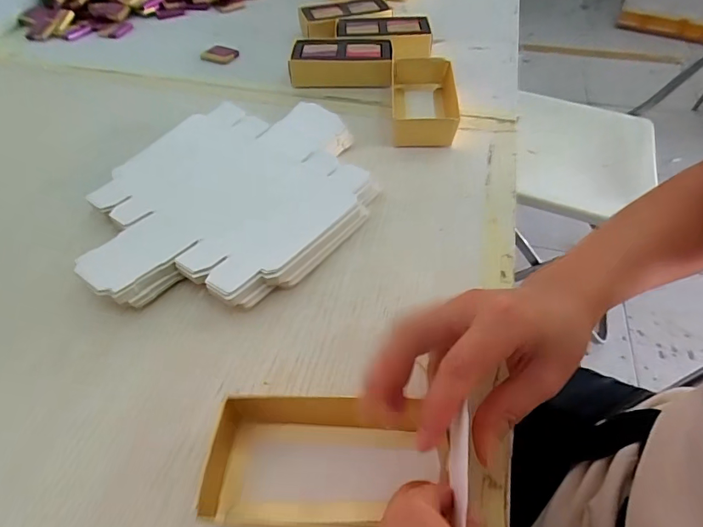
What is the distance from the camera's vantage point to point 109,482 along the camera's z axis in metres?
0.231

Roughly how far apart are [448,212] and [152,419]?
10.39 inches

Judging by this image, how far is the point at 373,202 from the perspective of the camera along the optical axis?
362mm

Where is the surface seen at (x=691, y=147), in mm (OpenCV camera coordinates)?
(1297, -443, 1624)

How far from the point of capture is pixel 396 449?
23.2cm

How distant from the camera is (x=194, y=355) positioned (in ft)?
0.906

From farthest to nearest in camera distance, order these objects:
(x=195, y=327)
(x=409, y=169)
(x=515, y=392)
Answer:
1. (x=409, y=169)
2. (x=195, y=327)
3. (x=515, y=392)

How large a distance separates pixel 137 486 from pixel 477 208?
1.009ft

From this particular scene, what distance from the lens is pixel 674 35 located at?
6.789ft

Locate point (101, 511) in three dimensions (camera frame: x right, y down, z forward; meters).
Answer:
(-0.130, 0.130, 0.222)

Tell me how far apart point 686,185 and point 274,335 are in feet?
1.037

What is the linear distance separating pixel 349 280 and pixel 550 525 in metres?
0.237

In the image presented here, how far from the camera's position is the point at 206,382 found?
265 millimetres

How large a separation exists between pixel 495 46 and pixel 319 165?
36.1 cm

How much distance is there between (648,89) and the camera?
1.928 metres

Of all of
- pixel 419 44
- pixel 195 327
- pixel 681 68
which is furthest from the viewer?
pixel 681 68

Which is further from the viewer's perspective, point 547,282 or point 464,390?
point 547,282

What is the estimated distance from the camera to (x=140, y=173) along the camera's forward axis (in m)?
0.357

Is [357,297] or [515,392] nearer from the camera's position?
[515,392]

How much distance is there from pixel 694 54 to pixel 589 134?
1.594 meters

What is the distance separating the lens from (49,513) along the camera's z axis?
0.735 feet

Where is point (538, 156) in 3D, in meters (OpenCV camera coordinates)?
(0.397, -0.226, 0.902)

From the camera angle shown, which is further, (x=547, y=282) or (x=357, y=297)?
(x=357, y=297)
